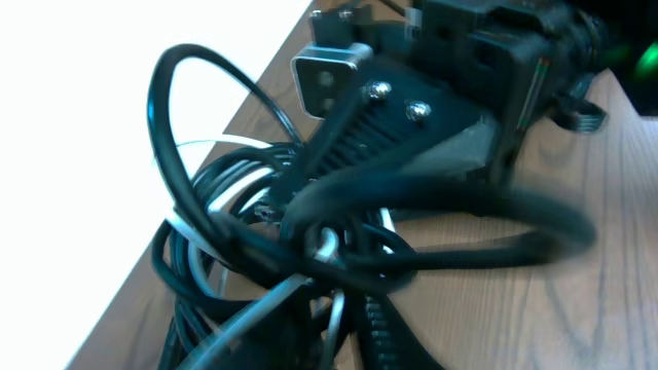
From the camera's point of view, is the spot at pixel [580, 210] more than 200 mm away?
Yes

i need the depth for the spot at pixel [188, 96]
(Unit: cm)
About 56.3 cm

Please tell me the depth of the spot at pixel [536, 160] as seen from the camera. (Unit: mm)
About 443 mm

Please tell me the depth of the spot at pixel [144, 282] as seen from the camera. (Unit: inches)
About 19.1 in

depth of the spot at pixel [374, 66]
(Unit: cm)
About 14.1 cm

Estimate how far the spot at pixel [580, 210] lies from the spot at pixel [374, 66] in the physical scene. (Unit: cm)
About 38.0 cm

